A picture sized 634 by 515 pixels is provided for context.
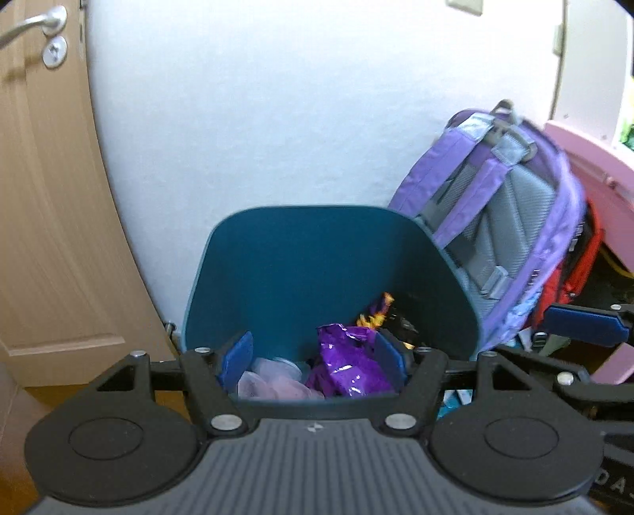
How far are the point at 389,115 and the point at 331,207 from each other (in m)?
0.304

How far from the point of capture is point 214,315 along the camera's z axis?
25.9cm

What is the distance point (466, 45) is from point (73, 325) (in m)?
1.133

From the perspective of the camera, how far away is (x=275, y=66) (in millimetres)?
431

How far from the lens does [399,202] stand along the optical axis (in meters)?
0.506

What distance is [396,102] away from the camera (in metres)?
0.485

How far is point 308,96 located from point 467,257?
1.259ft

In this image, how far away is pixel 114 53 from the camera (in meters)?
0.349

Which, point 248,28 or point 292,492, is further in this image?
point 248,28

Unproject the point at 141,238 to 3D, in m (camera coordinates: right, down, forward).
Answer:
(-0.414, -0.059, 0.626)

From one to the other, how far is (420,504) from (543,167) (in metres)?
0.412

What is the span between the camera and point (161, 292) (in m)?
0.741

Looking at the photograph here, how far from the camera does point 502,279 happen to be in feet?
1.141

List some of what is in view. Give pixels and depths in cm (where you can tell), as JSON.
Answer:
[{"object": "red bag", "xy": [574, 277]}, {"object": "dark teal trash bin", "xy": [317, 253], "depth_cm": 36.3}, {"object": "crumpled purple foil wrapper", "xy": [349, 364]}, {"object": "wooden door", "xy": [47, 197]}]

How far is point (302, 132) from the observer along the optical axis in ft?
1.697

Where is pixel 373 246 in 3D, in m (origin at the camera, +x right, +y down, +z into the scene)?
(0.073, -0.020, 0.355)

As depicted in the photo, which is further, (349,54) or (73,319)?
(73,319)

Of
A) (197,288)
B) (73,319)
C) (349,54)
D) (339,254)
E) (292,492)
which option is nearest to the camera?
(292,492)
